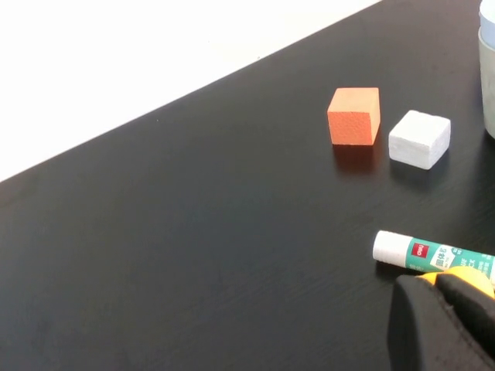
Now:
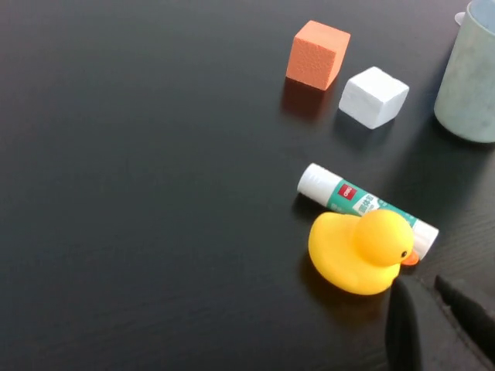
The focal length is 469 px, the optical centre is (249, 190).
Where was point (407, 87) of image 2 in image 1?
[448, 121]
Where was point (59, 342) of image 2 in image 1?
out of view
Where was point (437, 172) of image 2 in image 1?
out of view
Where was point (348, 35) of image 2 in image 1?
[376, 89]
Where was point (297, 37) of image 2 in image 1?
[330, 111]
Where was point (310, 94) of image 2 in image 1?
[360, 154]
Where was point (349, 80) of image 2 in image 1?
[391, 133]
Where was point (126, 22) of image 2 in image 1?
[185, 144]
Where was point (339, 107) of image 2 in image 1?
[390, 156]
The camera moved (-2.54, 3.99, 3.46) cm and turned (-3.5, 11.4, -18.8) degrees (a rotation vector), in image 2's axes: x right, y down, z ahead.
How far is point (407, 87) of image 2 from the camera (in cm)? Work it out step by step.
Match in image 1: (448, 121)
Lens distortion: small
Without the rotation = (448, 121) rotated by (3.5, -11.4, 18.8) degrees = (363, 147)
Shift in y = 147 − 87 = 60 px
Pixels from centre = 147 − 190 = -43 px
Depth = (focal length × move down − pixels from centre × move ahead) / shift = (469 × 3.99 − (-43) × 3.46) / 60 = (1871.31 − (-148.78)) / 60 = 2020.09 / 60 = 33.7 cm
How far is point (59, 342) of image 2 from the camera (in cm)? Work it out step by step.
Match in image 1: out of view, so can't triangulate
Depth ≈ 20.3 cm
